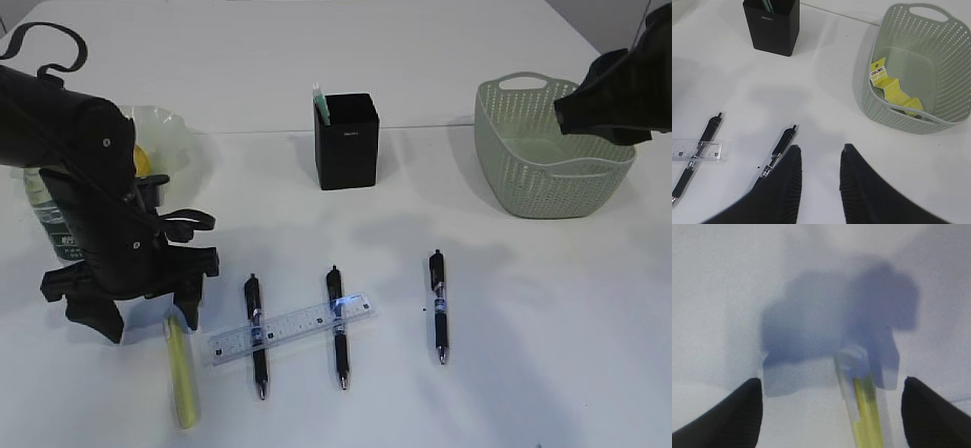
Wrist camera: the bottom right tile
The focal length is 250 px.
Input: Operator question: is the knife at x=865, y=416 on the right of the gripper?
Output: Yes
